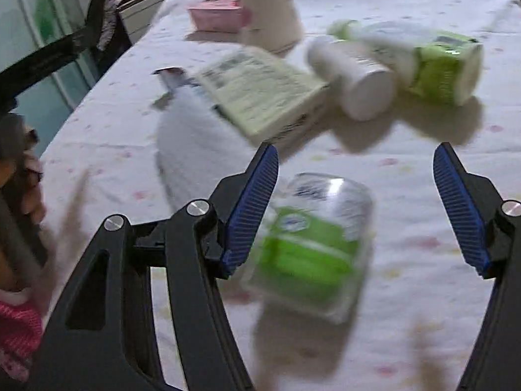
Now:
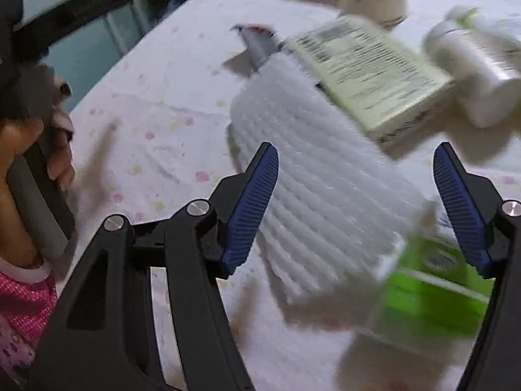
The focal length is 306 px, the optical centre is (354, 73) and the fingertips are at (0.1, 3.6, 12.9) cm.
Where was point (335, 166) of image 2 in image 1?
[224, 166]
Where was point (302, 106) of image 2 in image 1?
[200, 124]
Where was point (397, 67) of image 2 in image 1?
[279, 82]
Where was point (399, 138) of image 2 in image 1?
[287, 140]
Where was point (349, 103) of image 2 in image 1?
[237, 117]
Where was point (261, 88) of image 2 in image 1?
[174, 117]
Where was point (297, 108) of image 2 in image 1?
[195, 126]
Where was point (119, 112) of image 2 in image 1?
[73, 157]
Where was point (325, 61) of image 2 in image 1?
[222, 87]
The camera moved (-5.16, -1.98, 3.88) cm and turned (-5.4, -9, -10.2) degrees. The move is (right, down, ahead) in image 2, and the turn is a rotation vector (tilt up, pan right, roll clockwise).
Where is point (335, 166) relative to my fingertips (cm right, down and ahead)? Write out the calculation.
Same point in image 1: (224, 166)
Lens distortion: too large to triangulate
Depth by eye ≈ 14.1 cm
Right of the camera = (x - centre x) · depth / focal length = (335 - 354) · 14.1 / 306 = -0.9 cm
Down from the camera = (y - centre y) · depth / focal length = (166 - 73) · 14.1 / 306 = 4.3 cm
From the fingertips = (right, down, depth) - fingertips = (-0.9, 4.3, 14.1) - (0.1, 3.6, 12.9) = (-1.0, 0.7, 1.2) cm
Between the fingers? maybe
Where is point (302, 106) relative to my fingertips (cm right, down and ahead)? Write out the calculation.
Same point in image 1: (200, 124)
Lens distortion: too large to triangulate
Depth by eye ≈ 17.4 cm
Right of the camera = (x - centre x) · depth / focal length = (302 - 354) · 17.4 / 306 = -3.0 cm
Down from the camera = (y - centre y) · depth / focal length = (106 - 73) · 17.4 / 306 = 1.9 cm
From the fingertips = (right, down, depth) - fingertips = (-3.0, 1.9, 17.4) - (0.1, 3.6, 12.9) = (-3.1, -1.7, 4.5) cm
Between the fingers? no
